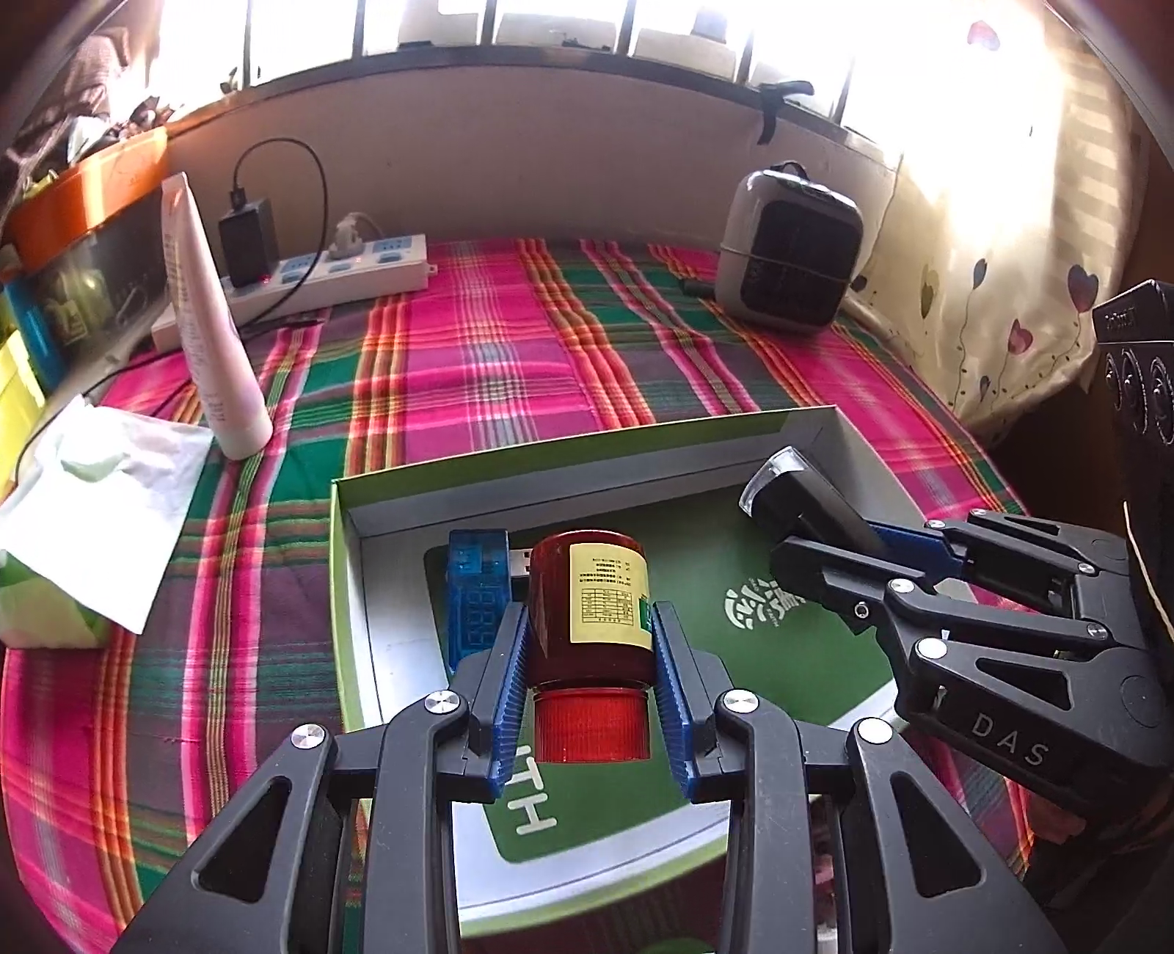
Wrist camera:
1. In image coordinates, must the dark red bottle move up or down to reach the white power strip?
Up.
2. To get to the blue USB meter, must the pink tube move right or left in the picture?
Right.
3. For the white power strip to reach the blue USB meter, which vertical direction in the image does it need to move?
Down.
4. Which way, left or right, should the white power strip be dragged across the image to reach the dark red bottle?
Right.
